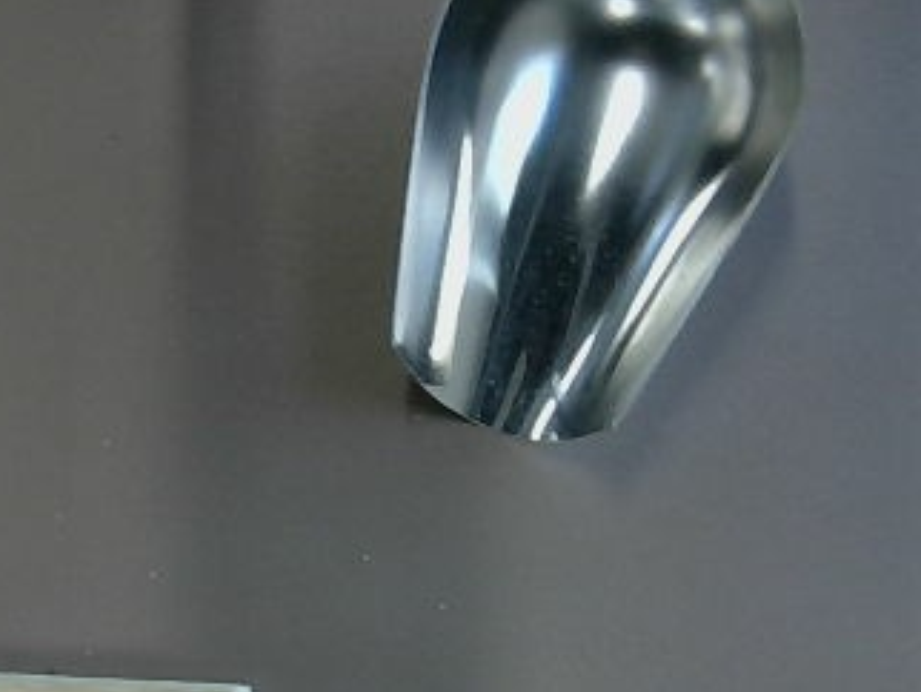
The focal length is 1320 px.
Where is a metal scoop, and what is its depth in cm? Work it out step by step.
Location: (616, 55)
Opposite edges: (446, 10), (771, 172)
Apparent size = √((771 − 446)² + (172 − 10)²) = 363 px
Real size ≈ 9.6 cm
Distance = focal length × real size ÷ apparent size = 1320 × 9.6 ÷ 363 = 34.9 cm
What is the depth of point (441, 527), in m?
0.392
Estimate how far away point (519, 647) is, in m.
0.385
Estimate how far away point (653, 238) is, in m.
0.357
